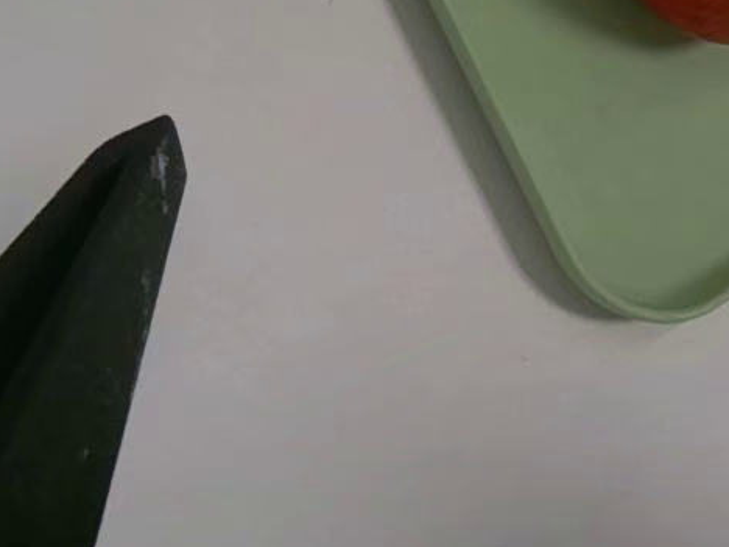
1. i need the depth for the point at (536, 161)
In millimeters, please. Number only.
266
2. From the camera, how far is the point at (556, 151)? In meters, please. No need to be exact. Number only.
0.27
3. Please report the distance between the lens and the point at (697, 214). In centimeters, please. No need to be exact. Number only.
28
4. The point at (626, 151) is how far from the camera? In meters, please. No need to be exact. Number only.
0.27
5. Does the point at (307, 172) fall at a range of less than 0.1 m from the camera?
no
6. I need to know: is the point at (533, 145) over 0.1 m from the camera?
yes
